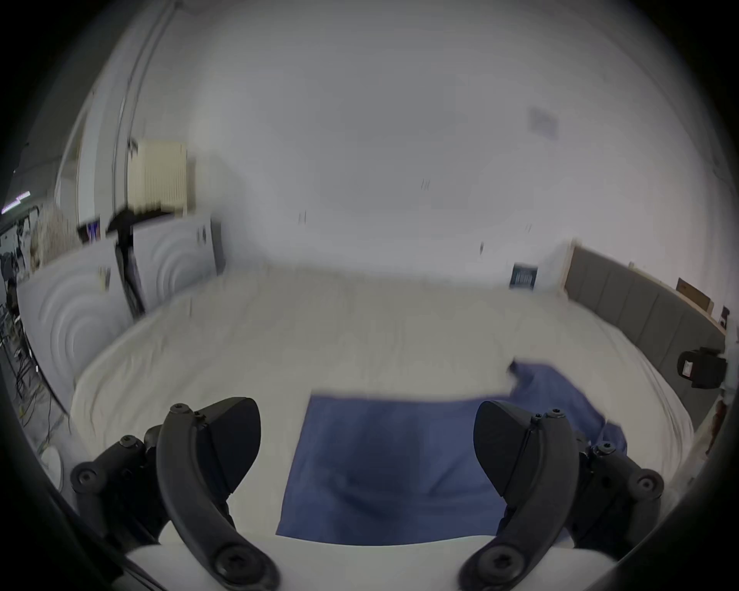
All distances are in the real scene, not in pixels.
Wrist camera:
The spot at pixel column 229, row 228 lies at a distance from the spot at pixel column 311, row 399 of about 130.7 cm.
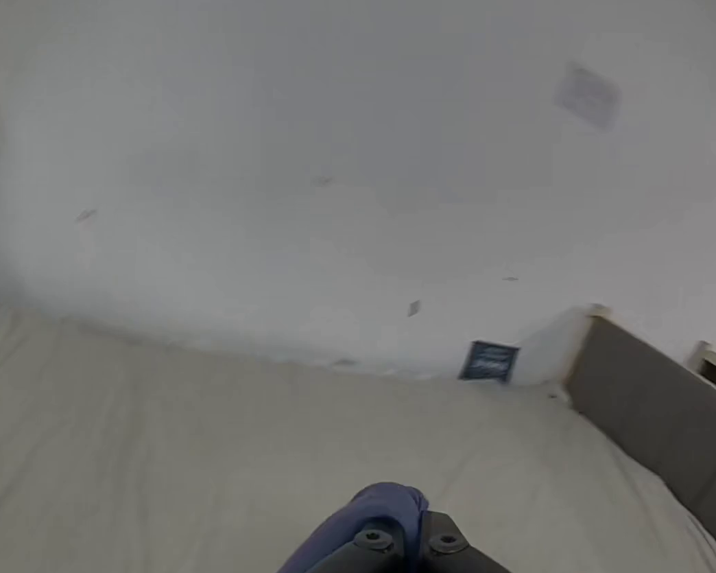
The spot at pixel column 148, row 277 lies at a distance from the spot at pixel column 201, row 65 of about 57.3 cm.
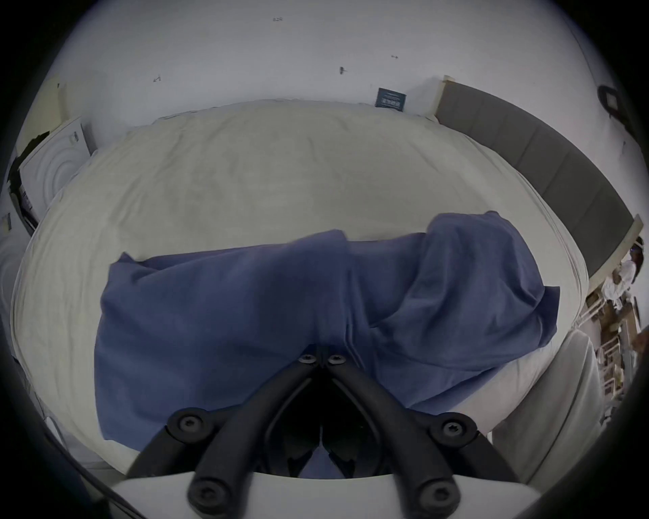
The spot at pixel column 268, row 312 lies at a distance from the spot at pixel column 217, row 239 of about 9.3 cm.
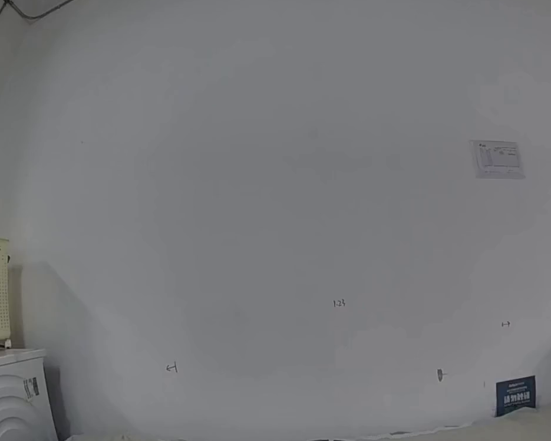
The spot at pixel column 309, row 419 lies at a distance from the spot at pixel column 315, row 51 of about 145.5 cm.
